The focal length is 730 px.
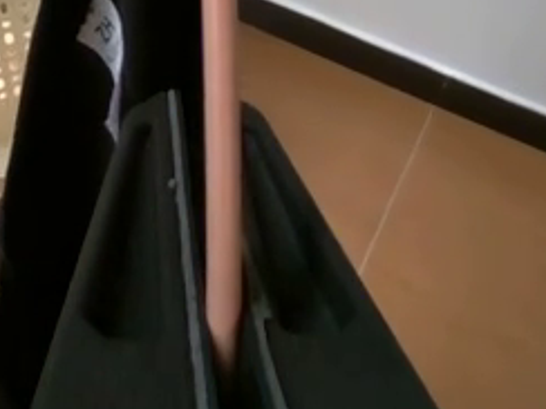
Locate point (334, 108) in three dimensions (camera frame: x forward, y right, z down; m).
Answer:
(1.480, 0.116, -0.196)

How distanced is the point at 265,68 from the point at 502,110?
1.521ft

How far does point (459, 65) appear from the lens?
1448 mm

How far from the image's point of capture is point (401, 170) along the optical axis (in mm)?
1416

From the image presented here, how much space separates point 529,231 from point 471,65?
1.061ft

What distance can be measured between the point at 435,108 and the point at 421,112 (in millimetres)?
30

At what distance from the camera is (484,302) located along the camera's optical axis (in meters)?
1.290

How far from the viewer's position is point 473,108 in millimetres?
1491

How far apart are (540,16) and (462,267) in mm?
447

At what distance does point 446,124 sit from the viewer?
4.904 feet

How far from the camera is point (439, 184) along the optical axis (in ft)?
4.638

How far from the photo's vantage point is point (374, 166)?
141.4cm

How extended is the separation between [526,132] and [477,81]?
13.6cm

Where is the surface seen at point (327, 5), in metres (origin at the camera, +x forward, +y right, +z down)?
(1.467, 0.105, -0.403)

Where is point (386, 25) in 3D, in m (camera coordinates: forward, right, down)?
(1.443, 0.212, -0.351)

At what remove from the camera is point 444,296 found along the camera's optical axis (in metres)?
1.287

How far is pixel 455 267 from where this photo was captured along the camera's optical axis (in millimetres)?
1320
